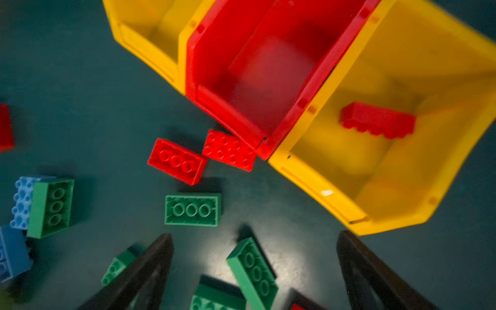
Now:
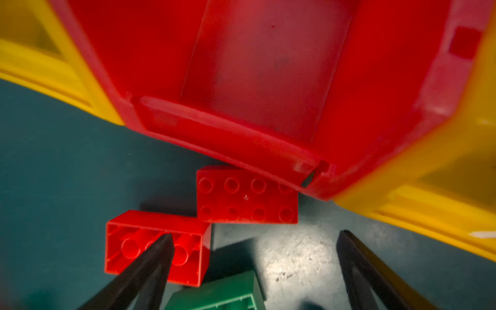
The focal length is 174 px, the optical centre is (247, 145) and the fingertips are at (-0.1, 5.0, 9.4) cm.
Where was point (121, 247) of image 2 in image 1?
[159, 153]
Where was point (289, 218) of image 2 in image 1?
[246, 165]
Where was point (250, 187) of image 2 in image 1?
[232, 145]
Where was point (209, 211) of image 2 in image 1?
[208, 150]
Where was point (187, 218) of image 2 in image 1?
[196, 153]
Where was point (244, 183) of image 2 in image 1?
[230, 142]
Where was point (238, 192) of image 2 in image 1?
[226, 145]
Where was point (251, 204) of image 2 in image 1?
[230, 153]
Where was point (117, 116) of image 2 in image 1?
[184, 90]
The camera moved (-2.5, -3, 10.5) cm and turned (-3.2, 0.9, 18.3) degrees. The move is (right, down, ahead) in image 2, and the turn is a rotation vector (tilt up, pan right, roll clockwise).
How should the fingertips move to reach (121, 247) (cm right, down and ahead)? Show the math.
Match in image 1: (159, 153)
Lens distortion: small
Without the rotation = (159, 153) rotated by (3.2, -0.9, -18.3) degrees = (162, 171)
Parallax in y = 171 - 247 = -76 px
Pixels from centre = 171 - 145 = 26 px
Depth = (focal length * move down - pixels from centre * move ahead) / parallax = (174 * (-3) - 26 * 10.5) / (-76) = (-522 - 273) / (-76) = -795 / (-76) = 10.5 cm
Right of the camera ~ -7.7 cm
Down from the camera ~ 5.8 cm
From the fingertips = (right, down, depth) - fingertips = (-7.7, 5.8, 10.5) - (-0.1, 5.0, 9.4) = (-7.6, 0.8, 1.1) cm
Between the fingers? no
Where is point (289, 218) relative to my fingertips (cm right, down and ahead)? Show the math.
Match in image 1: (246, 165)
Lens distortion: small
Without the rotation = (246, 165) rotated by (3.2, -0.9, -18.3) degrees = (248, 155)
Parallax in y = 155 - 218 = -63 px
Pixels from centre = 155 - 145 = 10 px
Depth = (focal length * move down - pixels from centre * move ahead) / parallax = (174 * (-3) - 10 * 10.5) / (-63) = (-522 - 105) / (-63) = -627 / (-63) = 10.0 cm
Right of the camera ~ 2.4 cm
Down from the camera ~ 3.9 cm
From the fingertips = (right, down, depth) - fingertips = (2.4, 3.9, 10.0) - (-0.1, 5.0, 9.4) = (2.5, -1.1, 0.6) cm
Between the fingers? maybe
